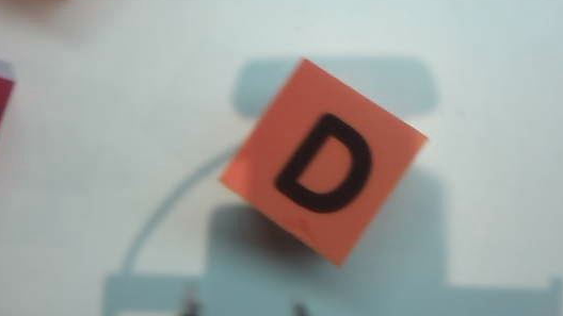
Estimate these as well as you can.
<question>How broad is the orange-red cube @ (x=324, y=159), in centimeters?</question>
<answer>4.9 cm, roughly.</answer>
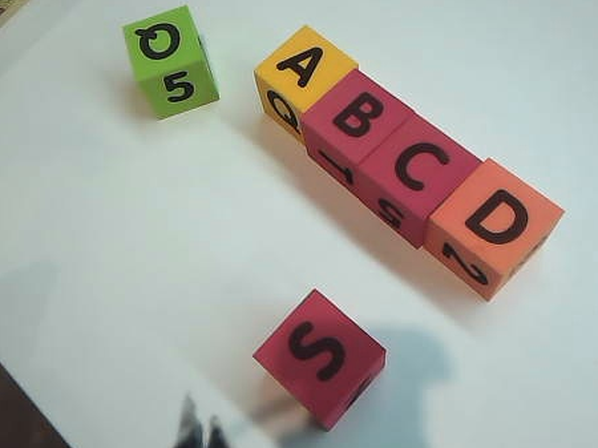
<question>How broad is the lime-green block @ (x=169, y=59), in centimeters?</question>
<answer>5.1 cm, roughly.</answer>
